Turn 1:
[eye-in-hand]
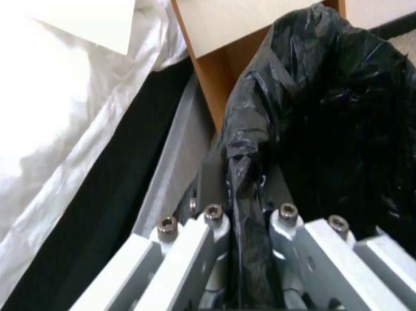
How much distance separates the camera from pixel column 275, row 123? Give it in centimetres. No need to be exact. About 13 cm.
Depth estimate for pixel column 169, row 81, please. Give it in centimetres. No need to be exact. About 68 cm.
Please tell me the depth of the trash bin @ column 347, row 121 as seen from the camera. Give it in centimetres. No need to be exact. About 17 cm.
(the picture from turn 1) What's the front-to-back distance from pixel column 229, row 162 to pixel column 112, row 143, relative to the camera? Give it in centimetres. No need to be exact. About 34 cm.
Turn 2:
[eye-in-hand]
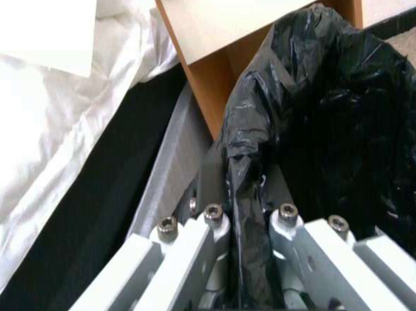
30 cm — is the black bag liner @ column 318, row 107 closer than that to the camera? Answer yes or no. Yes.
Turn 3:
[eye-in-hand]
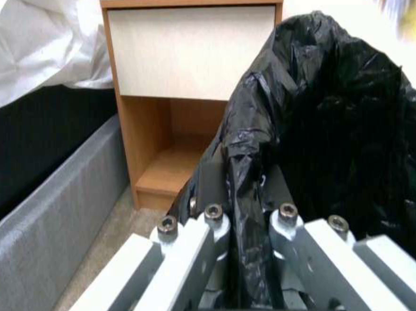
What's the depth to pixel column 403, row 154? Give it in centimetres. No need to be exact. About 18 cm.
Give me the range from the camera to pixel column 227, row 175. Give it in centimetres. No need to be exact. About 11 cm.
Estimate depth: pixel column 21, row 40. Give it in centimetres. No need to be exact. About 37 cm.
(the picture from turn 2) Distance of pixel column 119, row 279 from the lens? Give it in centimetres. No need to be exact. About 7 cm.
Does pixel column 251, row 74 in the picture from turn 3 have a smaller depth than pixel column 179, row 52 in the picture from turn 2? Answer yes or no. Yes.
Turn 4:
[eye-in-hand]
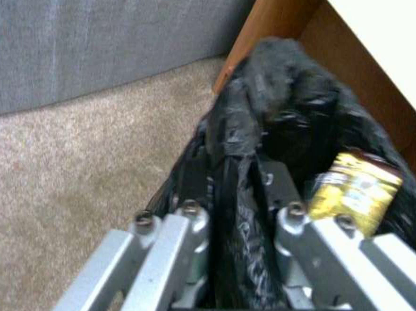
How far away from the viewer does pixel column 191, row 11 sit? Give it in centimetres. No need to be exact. About 42 cm.
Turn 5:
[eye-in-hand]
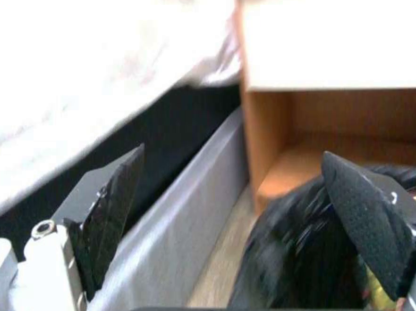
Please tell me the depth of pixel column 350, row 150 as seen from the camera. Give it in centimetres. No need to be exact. About 62 cm.
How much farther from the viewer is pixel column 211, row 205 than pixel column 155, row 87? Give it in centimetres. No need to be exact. About 16 cm.
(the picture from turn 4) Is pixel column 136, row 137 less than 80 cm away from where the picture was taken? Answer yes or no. Yes.
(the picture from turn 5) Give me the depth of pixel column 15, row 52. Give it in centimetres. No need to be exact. About 22 cm.
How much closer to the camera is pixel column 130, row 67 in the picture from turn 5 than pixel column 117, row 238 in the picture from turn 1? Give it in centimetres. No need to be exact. 11 cm.
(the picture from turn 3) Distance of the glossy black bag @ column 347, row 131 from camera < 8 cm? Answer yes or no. No.
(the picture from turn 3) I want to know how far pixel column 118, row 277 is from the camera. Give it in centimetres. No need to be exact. About 7 cm.
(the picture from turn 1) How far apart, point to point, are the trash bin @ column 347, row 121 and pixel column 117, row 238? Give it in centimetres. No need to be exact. About 40 cm.
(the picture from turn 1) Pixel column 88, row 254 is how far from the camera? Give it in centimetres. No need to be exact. About 37 cm.
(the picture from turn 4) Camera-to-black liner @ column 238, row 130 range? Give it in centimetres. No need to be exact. About 12 cm.
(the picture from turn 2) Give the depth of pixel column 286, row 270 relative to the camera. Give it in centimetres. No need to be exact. About 9 cm.
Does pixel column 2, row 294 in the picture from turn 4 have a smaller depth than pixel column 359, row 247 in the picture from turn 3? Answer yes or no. No.
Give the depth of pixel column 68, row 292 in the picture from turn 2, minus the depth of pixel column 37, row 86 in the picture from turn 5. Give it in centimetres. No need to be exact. 11 cm.
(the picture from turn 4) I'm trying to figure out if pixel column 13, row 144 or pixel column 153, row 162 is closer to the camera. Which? Pixel column 13, row 144.
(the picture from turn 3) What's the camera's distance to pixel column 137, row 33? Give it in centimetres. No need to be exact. About 51 cm.
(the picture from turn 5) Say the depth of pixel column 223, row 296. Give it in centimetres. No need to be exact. About 47 cm.
